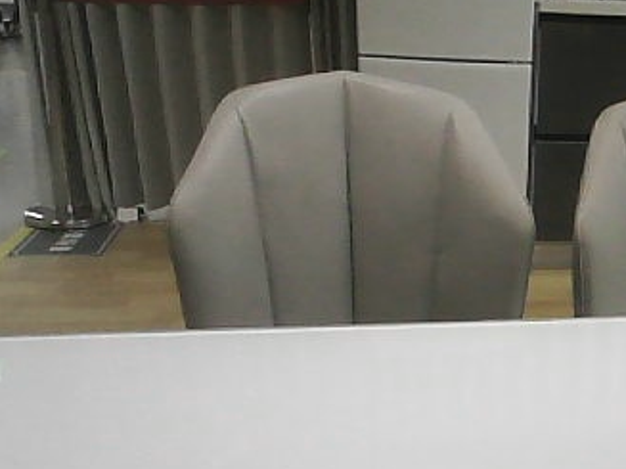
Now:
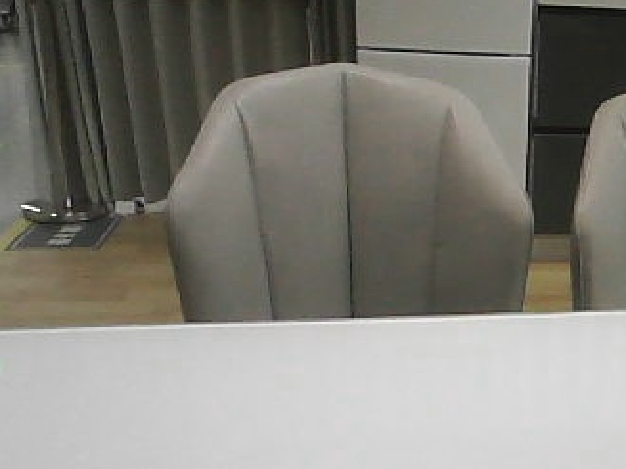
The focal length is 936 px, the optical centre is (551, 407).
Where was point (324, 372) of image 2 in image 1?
[325, 378]
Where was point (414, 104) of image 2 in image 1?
[415, 111]
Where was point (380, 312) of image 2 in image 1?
[381, 319]
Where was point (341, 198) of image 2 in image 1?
[343, 204]
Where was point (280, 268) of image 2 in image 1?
[281, 275]
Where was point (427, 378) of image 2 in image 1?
[428, 384]
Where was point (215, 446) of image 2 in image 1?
[216, 452]
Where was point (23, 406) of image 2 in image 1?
[25, 412]
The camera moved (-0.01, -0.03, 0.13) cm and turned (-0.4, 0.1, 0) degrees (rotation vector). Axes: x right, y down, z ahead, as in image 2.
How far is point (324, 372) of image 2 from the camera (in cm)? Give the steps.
Same point in image 1: (325, 378)
Lens distortion: small
Without the rotation = (325, 378) rotated by (0.4, -0.1, 0) degrees = (323, 371)
Shift in x = 323 − 324 = -1 px, too small to triangulate
Estimated depth ≈ 79.1 cm
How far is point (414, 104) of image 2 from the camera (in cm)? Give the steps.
Same point in image 1: (415, 111)
Lens distortion: small
Without the rotation = (415, 111) rotated by (0.4, -0.1, 0) degrees = (413, 104)
Shift in x = 413 − 414 = -1 px, too small to triangulate
Estimated depth ≈ 131.1 cm
